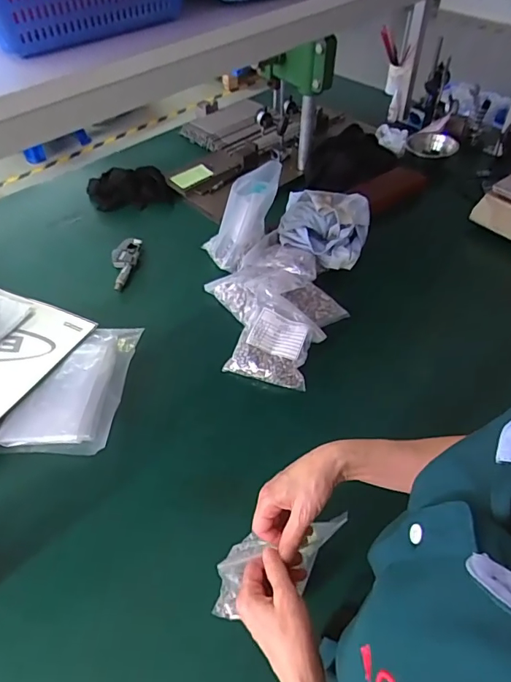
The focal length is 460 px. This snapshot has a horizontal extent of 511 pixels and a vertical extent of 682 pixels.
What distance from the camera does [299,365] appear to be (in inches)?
30.34

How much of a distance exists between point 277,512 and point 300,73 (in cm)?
97.6

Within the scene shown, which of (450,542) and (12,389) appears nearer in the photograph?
(450,542)

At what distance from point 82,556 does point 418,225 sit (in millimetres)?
944

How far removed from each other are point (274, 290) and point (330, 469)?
45.4 centimetres

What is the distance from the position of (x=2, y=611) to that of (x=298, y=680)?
1.410 feet

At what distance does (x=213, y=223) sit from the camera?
111.4 cm

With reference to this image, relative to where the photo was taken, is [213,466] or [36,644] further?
[213,466]

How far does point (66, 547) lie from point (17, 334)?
0.40m

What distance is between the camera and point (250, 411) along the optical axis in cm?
76.5

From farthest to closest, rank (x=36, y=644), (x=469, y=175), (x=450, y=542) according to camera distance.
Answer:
1. (x=469, y=175)
2. (x=36, y=644)
3. (x=450, y=542)

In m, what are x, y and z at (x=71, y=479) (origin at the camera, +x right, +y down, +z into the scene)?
(-0.274, 0.206, 0.690)

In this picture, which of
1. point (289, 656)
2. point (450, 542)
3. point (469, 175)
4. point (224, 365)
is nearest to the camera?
point (450, 542)

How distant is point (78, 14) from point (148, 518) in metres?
0.60

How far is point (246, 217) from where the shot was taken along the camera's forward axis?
88.6cm

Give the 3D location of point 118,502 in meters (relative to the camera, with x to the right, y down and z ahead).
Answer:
(-0.196, 0.232, 0.666)

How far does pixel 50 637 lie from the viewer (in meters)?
0.57

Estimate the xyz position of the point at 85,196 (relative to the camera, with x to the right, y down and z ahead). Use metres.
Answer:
(-0.436, -0.372, 1.191)

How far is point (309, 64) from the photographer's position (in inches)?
39.76

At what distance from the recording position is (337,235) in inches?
35.76

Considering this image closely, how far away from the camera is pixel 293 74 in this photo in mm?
1062

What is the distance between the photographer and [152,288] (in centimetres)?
96.9

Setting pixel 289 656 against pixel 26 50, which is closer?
pixel 289 656
